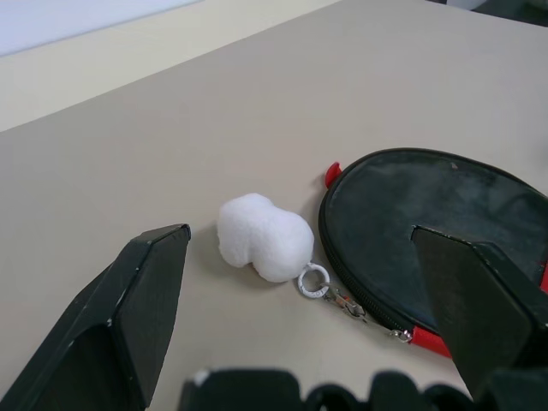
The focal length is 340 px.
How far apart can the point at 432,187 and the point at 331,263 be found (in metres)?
0.114

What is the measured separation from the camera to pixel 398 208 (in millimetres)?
250

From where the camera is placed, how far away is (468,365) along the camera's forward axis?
0.246ft

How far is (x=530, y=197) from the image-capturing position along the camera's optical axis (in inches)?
10.26

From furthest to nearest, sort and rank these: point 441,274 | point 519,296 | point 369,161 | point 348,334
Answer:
point 369,161 → point 348,334 → point 441,274 → point 519,296

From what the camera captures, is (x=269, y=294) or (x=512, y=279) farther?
(x=269, y=294)

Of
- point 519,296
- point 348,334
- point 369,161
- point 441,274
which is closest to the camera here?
point 519,296

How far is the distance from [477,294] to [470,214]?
205 mm

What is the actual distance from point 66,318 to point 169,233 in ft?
0.104

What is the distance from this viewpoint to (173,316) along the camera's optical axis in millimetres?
86

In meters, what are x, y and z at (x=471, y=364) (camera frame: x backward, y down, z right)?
(-0.074, 0.035, 0.044)

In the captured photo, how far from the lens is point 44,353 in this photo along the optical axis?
55 millimetres

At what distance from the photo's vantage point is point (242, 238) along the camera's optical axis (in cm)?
20.2

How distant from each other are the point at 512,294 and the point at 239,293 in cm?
16.6

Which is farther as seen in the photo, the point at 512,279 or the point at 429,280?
the point at 429,280

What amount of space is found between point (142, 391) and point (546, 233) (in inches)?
11.08

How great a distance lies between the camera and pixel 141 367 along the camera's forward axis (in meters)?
0.066

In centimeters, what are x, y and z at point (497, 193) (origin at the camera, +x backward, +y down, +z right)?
(-26.3, -1.0, 17.6)

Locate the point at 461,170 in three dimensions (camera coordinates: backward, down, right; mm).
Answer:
(-281, -30, 157)

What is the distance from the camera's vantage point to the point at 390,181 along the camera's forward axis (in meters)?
0.272

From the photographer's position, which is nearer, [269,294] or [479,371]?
[479,371]

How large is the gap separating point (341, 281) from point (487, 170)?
6.77 inches

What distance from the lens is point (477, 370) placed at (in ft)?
0.236
